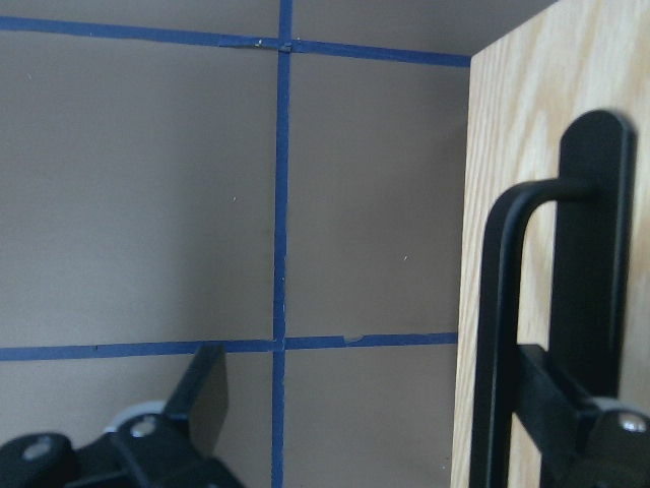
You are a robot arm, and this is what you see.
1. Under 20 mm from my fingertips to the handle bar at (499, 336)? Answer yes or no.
No.
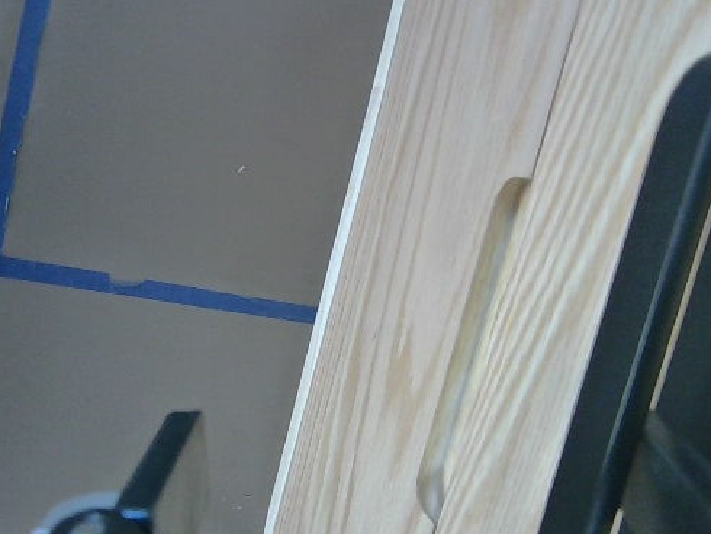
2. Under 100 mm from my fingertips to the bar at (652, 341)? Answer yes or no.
Yes.
